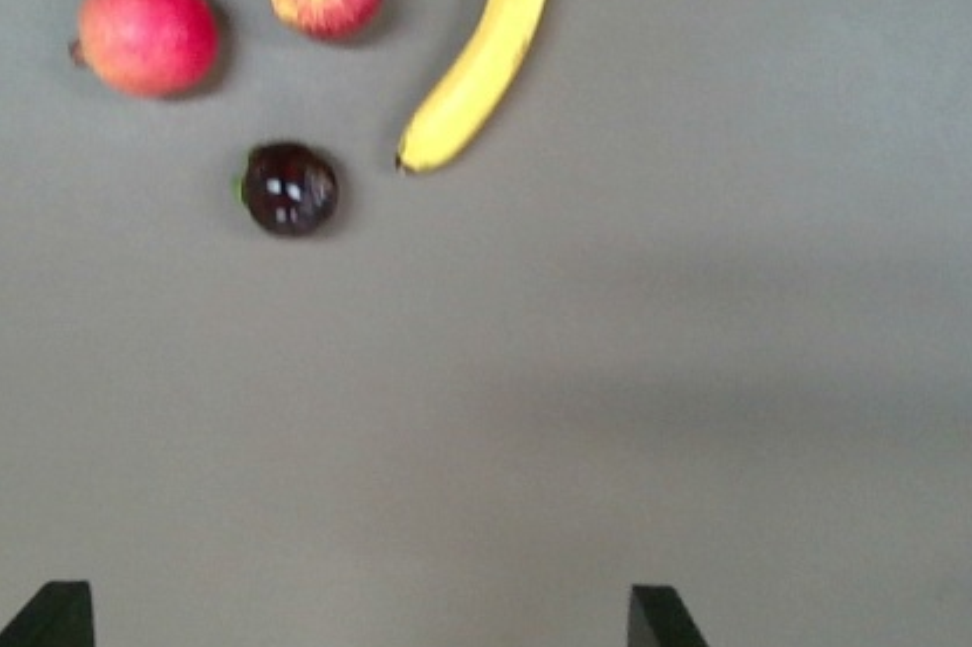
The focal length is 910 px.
Would sliding the banana rightward in the image start closing the horizontal gap to the dark fruit at 286,186? no
Counting sideways only, which of the banana or the dark fruit at 286,186 sits farther from the right side of the frame? the dark fruit
